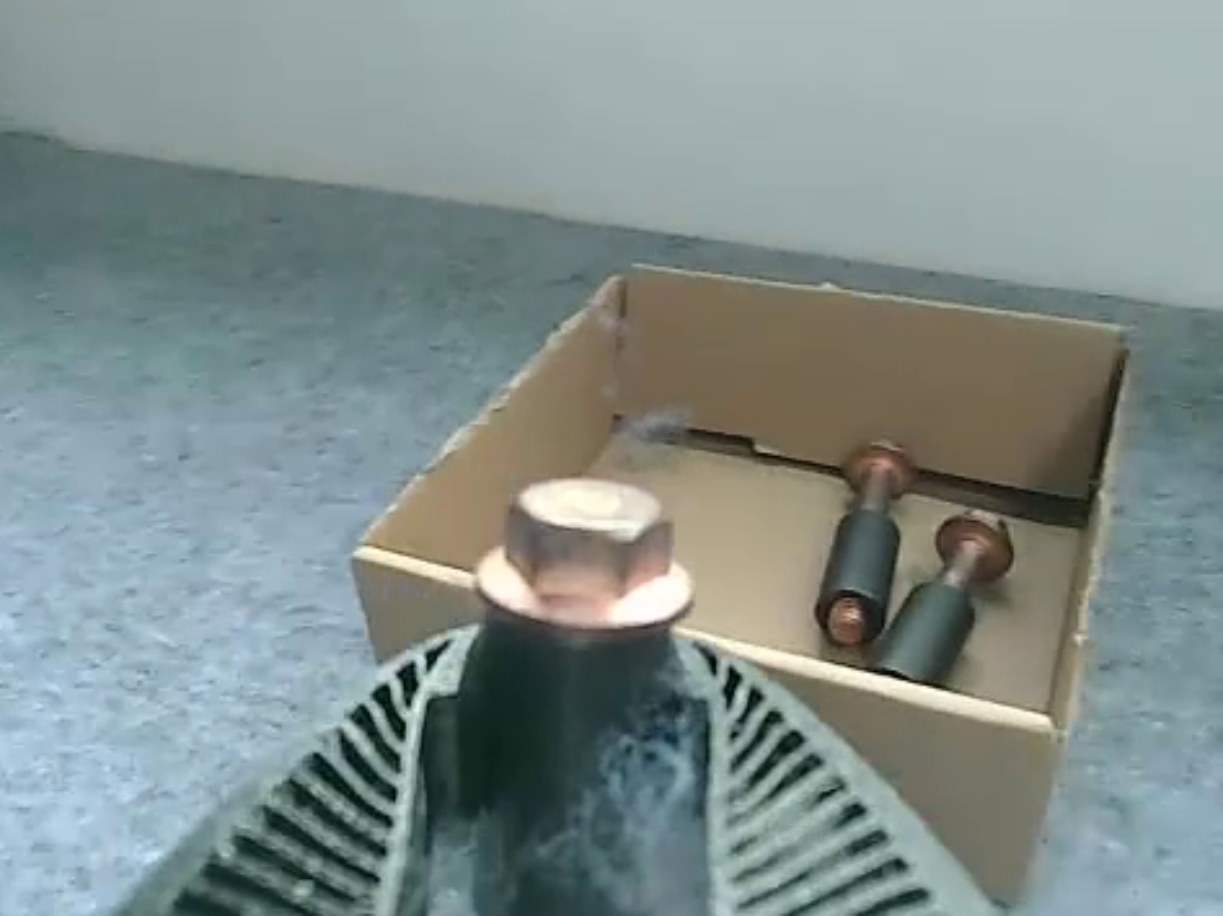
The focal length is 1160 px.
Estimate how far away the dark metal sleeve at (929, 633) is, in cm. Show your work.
Real size ≈ 1.6 cm
Edge pixels: (895, 616), (959, 648)
Size in the image = √((959 − 895)² + (648 − 616)²) = 72 px
Distance = focal length × real size / size in the image = 1160 × 1.6 / 72 = 25.8 cm
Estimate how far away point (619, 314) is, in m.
0.371
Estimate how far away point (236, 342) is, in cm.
45.8
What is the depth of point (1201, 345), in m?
0.407
